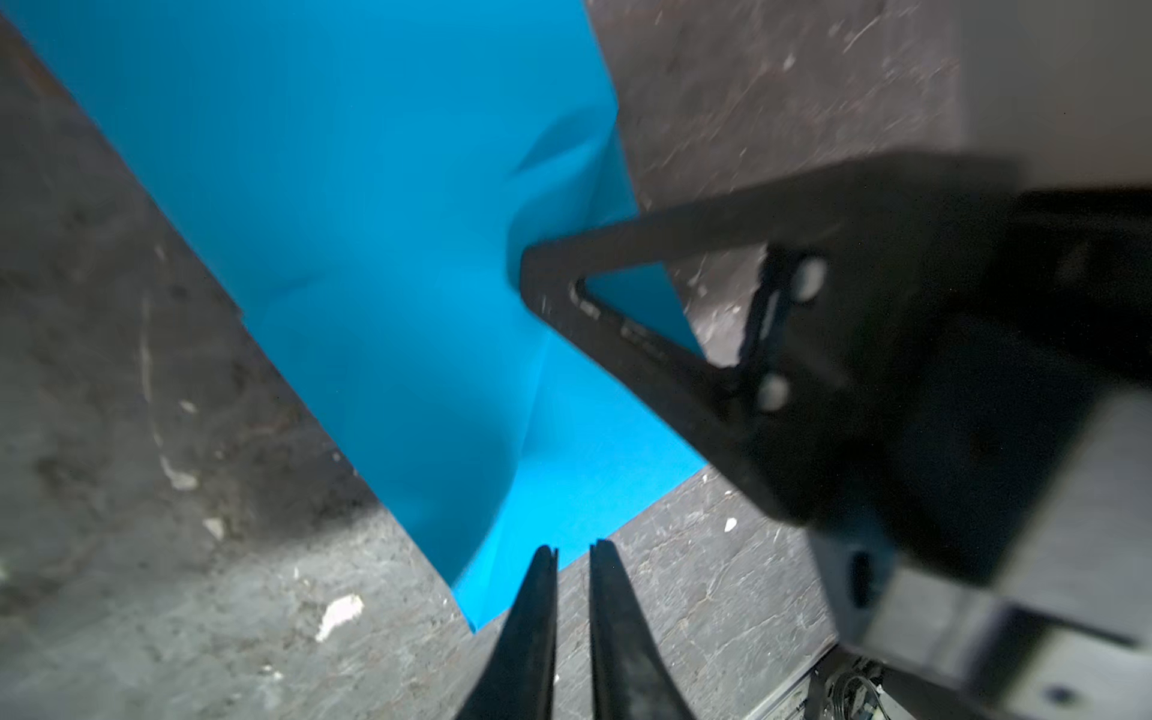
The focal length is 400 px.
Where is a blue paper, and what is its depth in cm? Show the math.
Pixel: (357, 146)
Endpoints: (243, 314), (596, 45)
Apparent size = √((596 − 243)² + (314 − 45)²) = 444 px
Physical size ≈ 10.0 cm
Distance from the camera = focal length × physical size ÷ apparent size = 400 × 10.0 ÷ 444 = 9.0 cm
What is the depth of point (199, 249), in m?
0.076
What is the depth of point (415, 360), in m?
0.100
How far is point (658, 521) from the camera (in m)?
0.163
